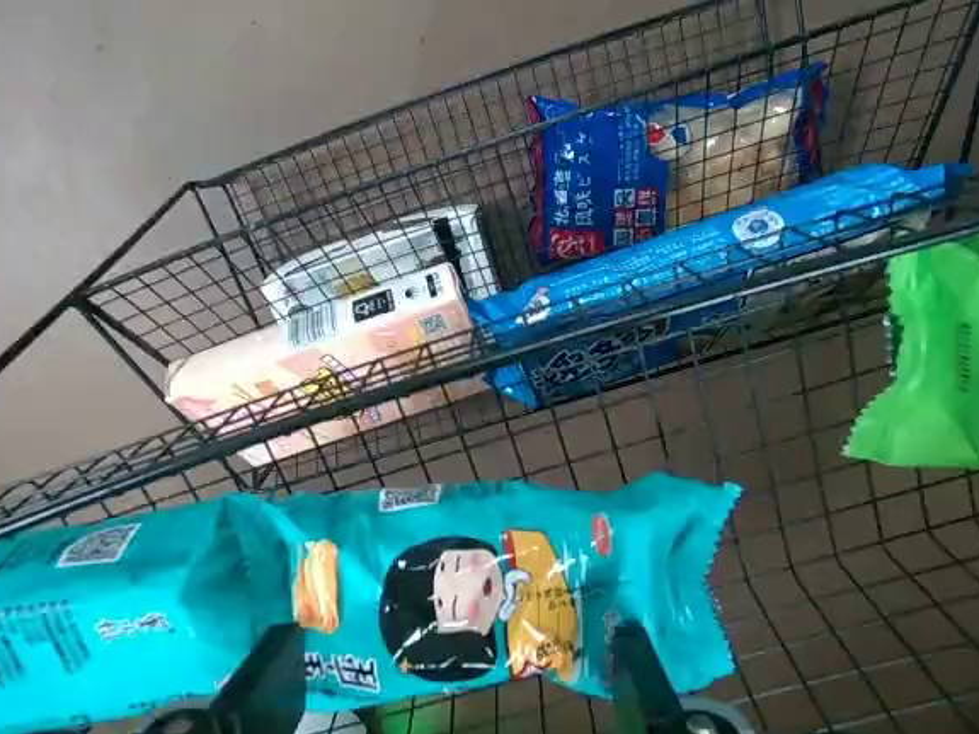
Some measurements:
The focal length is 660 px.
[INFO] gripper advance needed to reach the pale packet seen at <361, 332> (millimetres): 172
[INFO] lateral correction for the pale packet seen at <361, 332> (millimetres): left 58
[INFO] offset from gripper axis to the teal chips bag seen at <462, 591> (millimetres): right 1 and up 17
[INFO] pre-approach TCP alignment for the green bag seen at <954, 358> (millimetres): right 105 and up 67
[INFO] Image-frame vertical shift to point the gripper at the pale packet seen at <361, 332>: up
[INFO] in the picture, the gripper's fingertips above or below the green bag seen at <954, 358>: below
